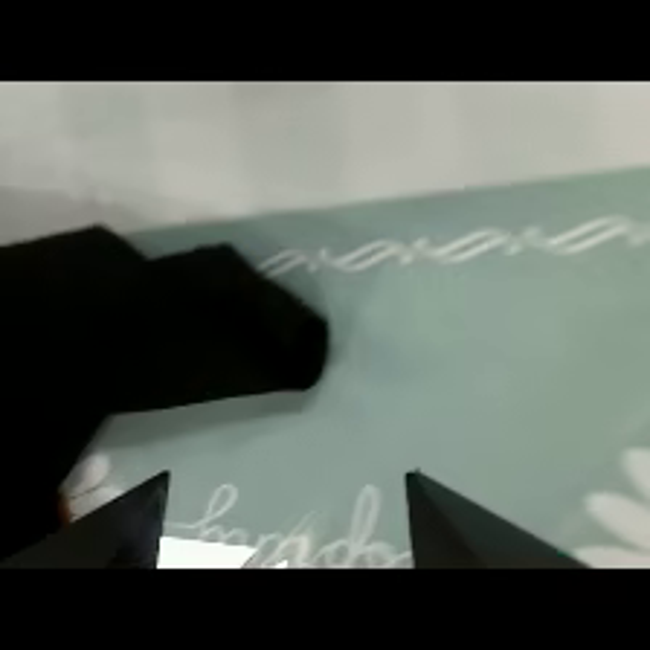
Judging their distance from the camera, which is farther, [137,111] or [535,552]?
[137,111]

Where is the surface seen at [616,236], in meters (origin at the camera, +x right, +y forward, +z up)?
(0.100, 0.199, 0.037)

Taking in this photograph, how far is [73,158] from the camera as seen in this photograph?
0.281 metres

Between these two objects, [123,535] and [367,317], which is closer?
[123,535]

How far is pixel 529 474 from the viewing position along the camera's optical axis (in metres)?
0.226

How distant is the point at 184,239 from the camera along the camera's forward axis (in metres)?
0.267

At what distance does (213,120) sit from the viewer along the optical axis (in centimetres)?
24.9

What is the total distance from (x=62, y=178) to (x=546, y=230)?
19.8 cm

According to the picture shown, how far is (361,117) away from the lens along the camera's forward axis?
0.224m

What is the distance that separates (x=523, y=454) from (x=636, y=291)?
0.063m

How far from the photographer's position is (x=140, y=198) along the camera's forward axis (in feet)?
0.891

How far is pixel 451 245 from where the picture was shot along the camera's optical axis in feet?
0.723

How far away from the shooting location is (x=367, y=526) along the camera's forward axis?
0.260 meters

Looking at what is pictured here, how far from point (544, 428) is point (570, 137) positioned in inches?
3.60

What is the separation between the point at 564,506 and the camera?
223 millimetres

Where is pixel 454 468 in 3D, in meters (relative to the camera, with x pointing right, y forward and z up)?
(0.062, 0.238, -0.039)

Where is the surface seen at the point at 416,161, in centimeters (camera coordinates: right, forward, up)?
(4.4, 21.9, 6.6)

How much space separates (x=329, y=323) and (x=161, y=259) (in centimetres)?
7.7

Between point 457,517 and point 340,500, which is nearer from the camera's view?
point 457,517

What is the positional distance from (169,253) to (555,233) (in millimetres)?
146

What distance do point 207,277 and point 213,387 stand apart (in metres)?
0.046
